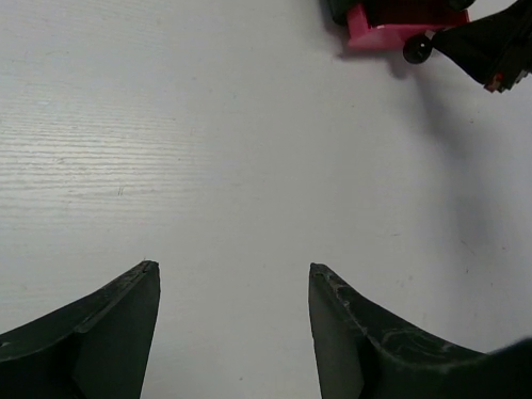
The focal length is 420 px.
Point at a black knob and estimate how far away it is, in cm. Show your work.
Location: (418, 48)
Opposite edges: (403, 49), (431, 49)
Size in pixels = 431 - 403 = 28 px
Real size ≈ 2.9 cm
Depth = focal length · real size / size in pixels = 420 · 2.9 / 28 = 43.5 cm
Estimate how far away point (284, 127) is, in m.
0.410
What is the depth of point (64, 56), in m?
0.323
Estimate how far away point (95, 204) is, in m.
0.325
